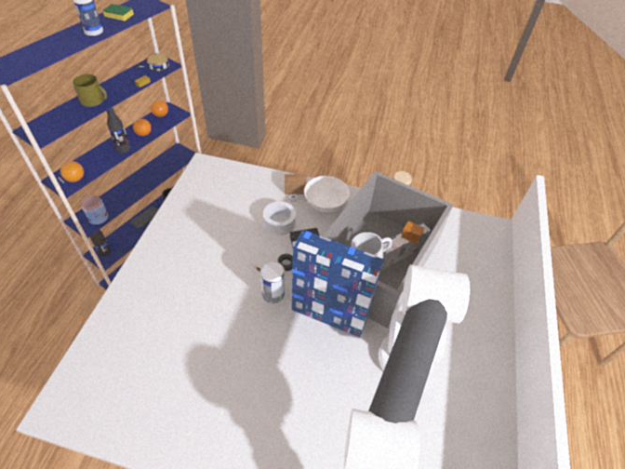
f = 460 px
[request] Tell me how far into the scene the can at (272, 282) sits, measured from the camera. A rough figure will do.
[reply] The camera sees the can at (272, 282) at a depth of 1.2 m.
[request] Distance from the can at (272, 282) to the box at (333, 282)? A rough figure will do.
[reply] A string stretched from the box at (333, 282) to the can at (272, 282) would measure 0.2 m.
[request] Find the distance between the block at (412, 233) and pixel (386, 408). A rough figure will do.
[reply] The 3D distance between the block at (412, 233) and pixel (386, 408) comes to 0.6 m.
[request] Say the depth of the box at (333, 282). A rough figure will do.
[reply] The box at (333, 282) appears at a camera distance of 1.1 m.
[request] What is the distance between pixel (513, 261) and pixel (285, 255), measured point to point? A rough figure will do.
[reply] As the crow flies, pixel (513, 261) to pixel (285, 255) is 0.7 m.
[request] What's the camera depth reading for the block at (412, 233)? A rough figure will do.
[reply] The camera sees the block at (412, 233) at a depth of 1.3 m.
